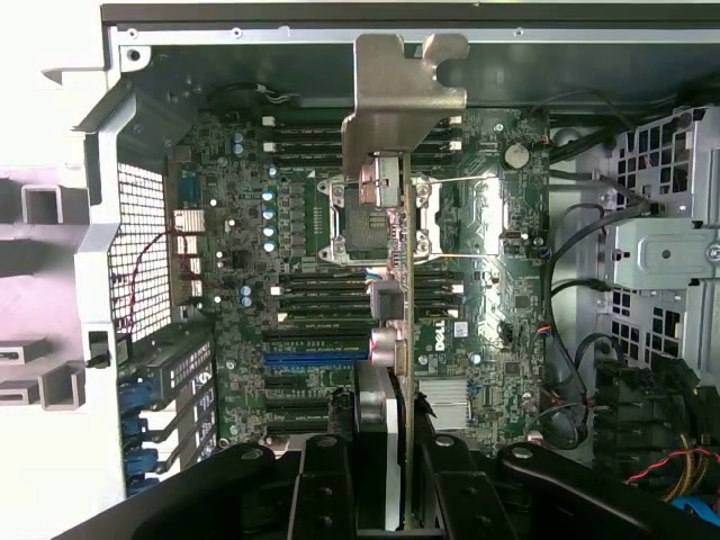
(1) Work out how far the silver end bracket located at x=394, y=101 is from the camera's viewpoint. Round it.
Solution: Approx. 10 cm
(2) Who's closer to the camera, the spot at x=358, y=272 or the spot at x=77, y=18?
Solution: The spot at x=77, y=18
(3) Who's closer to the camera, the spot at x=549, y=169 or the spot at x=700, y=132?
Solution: The spot at x=700, y=132
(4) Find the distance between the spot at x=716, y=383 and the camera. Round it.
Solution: Approx. 30 cm
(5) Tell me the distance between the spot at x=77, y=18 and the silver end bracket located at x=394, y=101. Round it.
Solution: Approx. 19 cm
